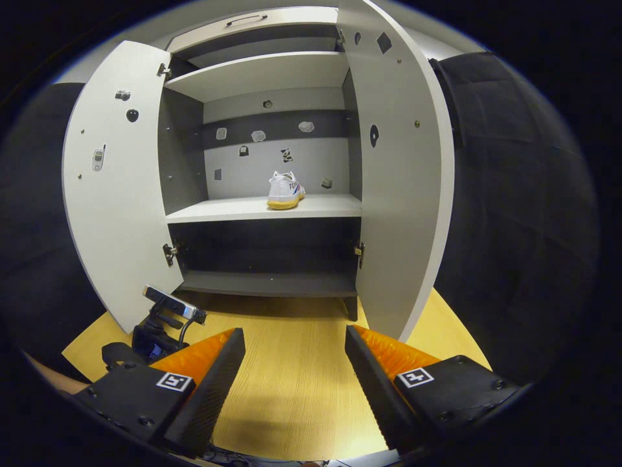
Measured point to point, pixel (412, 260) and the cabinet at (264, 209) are 0.33 m apart.
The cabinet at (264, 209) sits 0.44 m from the camera.
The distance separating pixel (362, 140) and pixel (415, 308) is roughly 0.32 m.
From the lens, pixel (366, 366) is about 0.09 m away.
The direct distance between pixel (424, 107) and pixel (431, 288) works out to 0.18 m.
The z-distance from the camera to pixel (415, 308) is 0.18 m.
